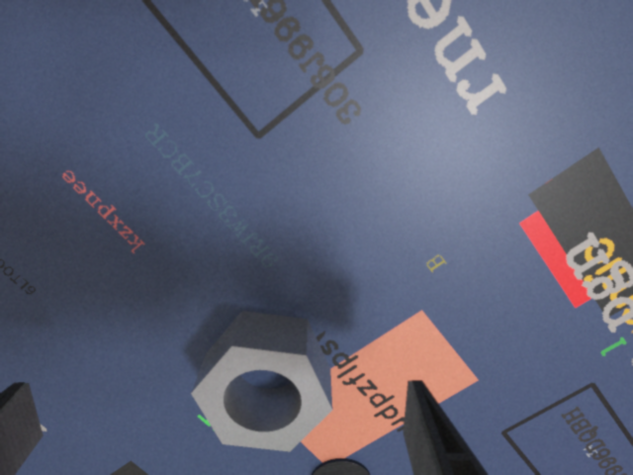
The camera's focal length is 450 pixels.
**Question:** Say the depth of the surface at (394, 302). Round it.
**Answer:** 15 centimetres

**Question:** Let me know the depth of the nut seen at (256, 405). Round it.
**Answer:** 15 centimetres

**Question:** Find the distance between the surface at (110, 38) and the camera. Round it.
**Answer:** 12 centimetres

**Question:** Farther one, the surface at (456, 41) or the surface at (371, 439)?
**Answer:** The surface at (371, 439)

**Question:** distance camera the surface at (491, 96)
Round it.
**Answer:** 13 centimetres

